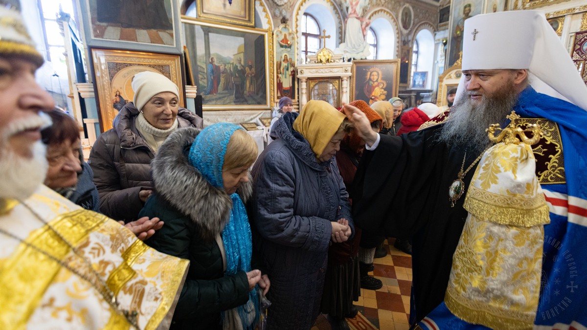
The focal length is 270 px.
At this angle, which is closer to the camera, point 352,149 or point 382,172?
point 382,172

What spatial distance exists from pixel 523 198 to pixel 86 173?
1868 mm

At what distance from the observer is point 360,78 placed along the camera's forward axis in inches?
430

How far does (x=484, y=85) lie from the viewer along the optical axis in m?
1.65

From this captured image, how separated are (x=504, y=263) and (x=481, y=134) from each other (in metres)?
0.73

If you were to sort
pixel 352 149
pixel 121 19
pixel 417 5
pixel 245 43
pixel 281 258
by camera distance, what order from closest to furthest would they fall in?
pixel 281 258
pixel 352 149
pixel 121 19
pixel 245 43
pixel 417 5

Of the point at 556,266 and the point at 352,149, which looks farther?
the point at 352,149

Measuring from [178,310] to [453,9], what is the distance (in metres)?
16.7

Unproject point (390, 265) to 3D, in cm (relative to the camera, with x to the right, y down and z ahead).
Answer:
(128, 133, 361)

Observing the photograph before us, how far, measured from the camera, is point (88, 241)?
0.61 meters

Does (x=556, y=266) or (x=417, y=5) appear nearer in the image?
(x=556, y=266)

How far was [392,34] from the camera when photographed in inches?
633

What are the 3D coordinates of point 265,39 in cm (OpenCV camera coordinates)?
(-108, -487, 1062)

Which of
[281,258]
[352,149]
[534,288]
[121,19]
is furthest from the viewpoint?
[121,19]

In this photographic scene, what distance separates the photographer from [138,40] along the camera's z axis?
5840 millimetres

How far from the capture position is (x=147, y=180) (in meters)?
1.91

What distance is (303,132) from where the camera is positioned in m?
1.84

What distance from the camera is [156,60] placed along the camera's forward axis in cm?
584

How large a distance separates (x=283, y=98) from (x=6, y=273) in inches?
291

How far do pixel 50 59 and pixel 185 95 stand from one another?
6.07 metres

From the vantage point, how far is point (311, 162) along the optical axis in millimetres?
1750

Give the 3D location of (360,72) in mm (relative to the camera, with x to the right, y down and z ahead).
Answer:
(2683, -3688, 10883)

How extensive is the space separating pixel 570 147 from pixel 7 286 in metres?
2.05
